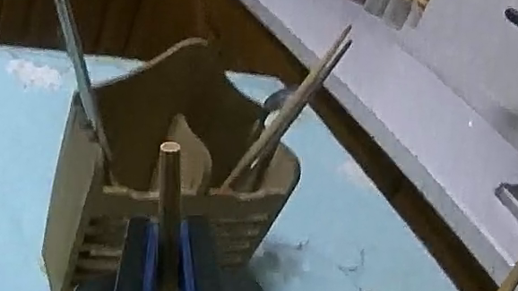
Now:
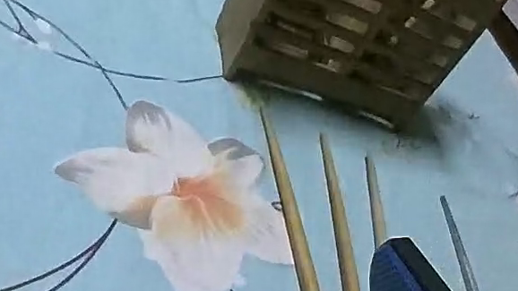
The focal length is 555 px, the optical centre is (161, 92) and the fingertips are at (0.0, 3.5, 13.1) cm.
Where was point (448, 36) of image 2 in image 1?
[244, 229]
